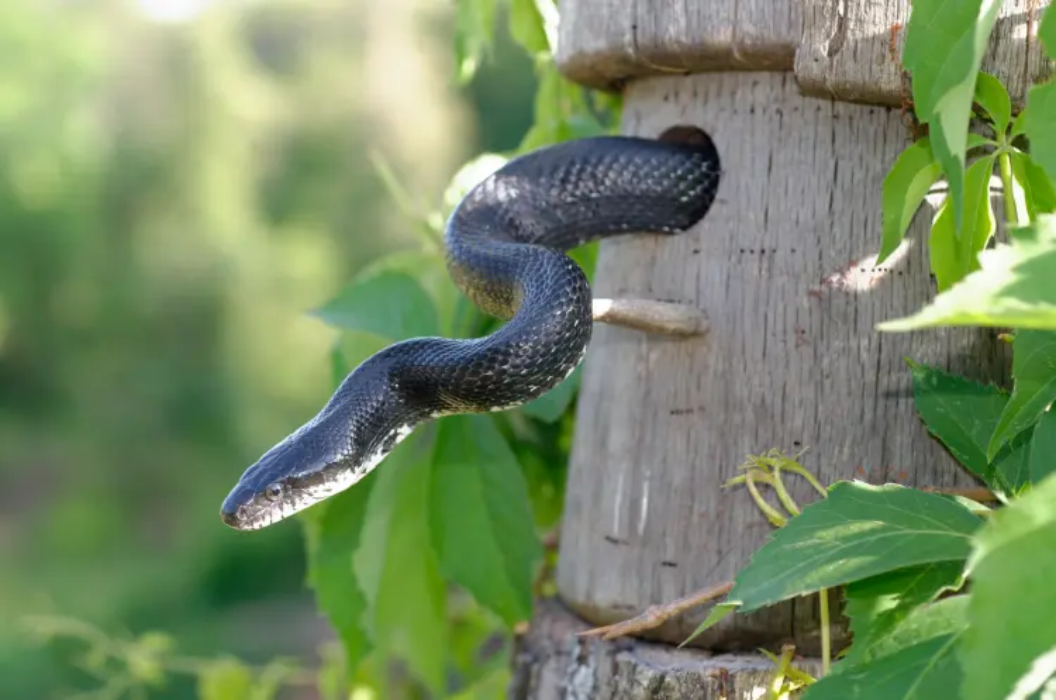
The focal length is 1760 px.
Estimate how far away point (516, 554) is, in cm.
69.3
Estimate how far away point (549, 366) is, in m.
0.624
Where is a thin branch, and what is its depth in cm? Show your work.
Position in the image: (651, 316)
Edge pixels: (593, 309), (707, 324)
Apparent size = √((707 − 593)² + (324 − 309)²) = 115 px
True size ≈ 4.2 cm
Depth = focal length × true size / apparent size = 1760 × 4.2 / 115 = 64.3 cm
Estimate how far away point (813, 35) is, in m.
0.619
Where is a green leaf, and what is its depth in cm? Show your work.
Position in the image: (403, 562)
Edge pixels: (400, 444), (417, 678)
Apparent size = √((417 − 400)² + (678 − 444)²) = 235 px
True size ≈ 9.7 cm
Depth = focal length × true size / apparent size = 1760 × 9.7 / 235 = 72.6 cm
